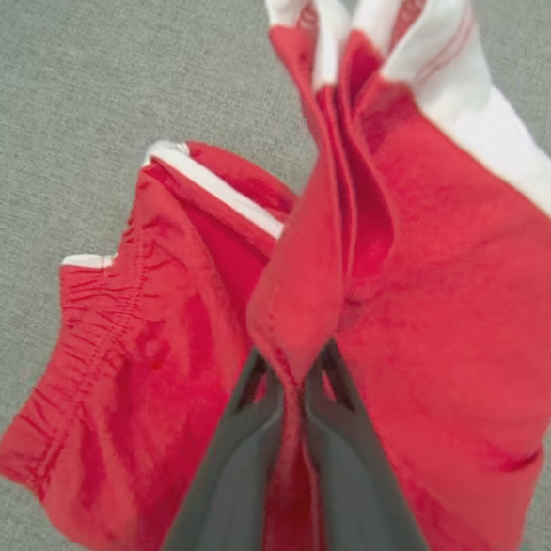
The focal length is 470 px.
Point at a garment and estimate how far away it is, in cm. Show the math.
Pixel: (127, 383)
Edges: (63, 534), (218, 147)
Size in pixels = sqrt((218 - 63)^2 + (534 - 147)^2) = 417 px
Physical size: about 14.0 cm
Distance = focal length * physical size / size in pixels = 470 * 14.0 / 417 = 15.8 cm
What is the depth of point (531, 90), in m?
0.209
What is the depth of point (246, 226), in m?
0.154
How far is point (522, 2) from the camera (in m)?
0.227
